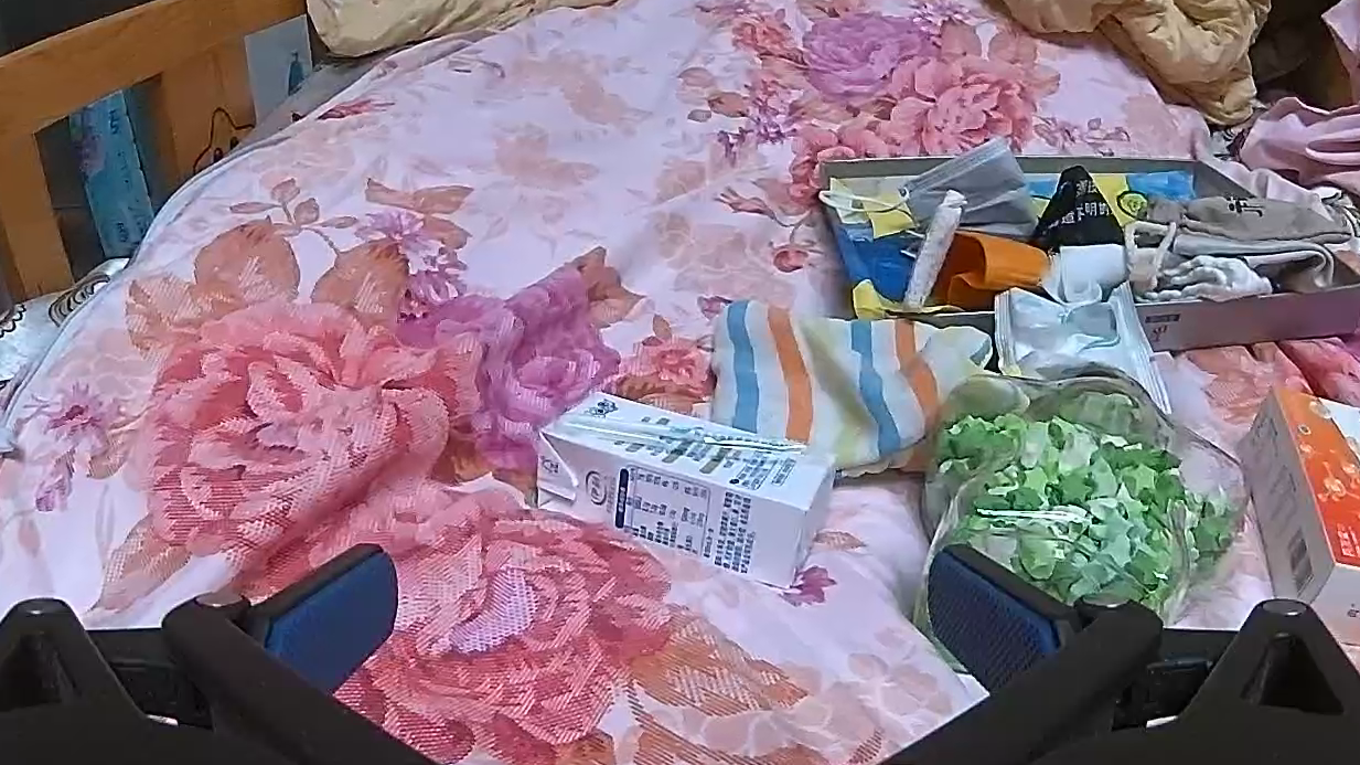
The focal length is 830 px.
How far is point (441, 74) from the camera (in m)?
0.586
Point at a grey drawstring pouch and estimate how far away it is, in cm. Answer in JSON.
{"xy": [1250, 223], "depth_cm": 41.6}
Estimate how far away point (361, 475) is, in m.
0.286
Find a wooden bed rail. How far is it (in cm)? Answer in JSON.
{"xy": [25, 113], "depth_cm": 39.3}
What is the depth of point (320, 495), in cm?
26.9
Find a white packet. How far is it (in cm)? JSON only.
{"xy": [1079, 328], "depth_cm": 37.2}
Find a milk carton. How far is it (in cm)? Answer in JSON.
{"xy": [687, 493], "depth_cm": 30.9}
